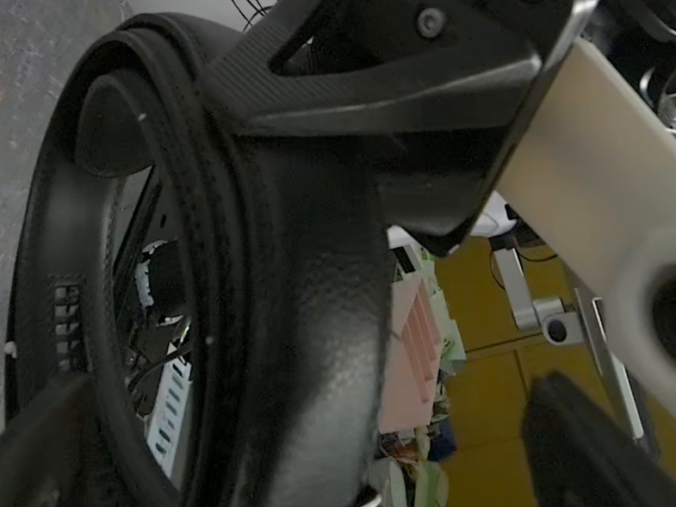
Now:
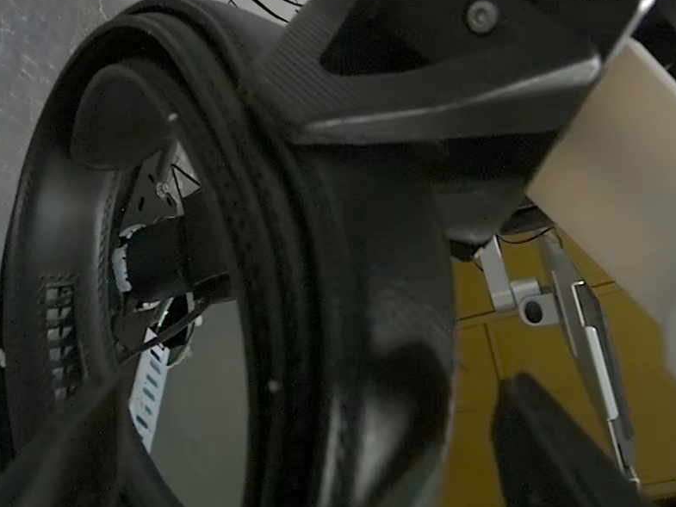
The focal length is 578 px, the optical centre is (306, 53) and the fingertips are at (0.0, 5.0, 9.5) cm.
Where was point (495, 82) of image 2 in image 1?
[433, 80]
